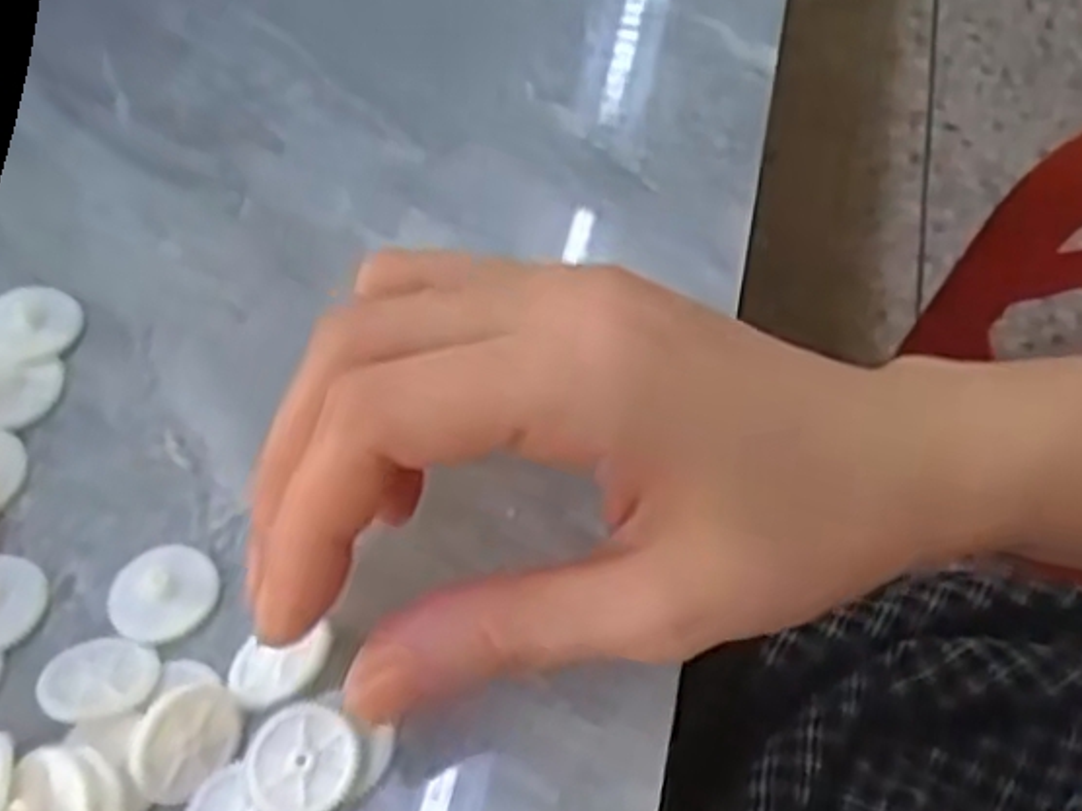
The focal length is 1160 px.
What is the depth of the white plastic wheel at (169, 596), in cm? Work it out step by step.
Edge pixels: (107, 596), (219, 595)
Actual size: about 2.4 cm
Size in pixels = sqrt((219 - 107)^2 + (596 - 595)^2) = 112 px
Depth = focal length * actual size / size in pixels = 1160 * 2.4 / 112 = 24.9 cm
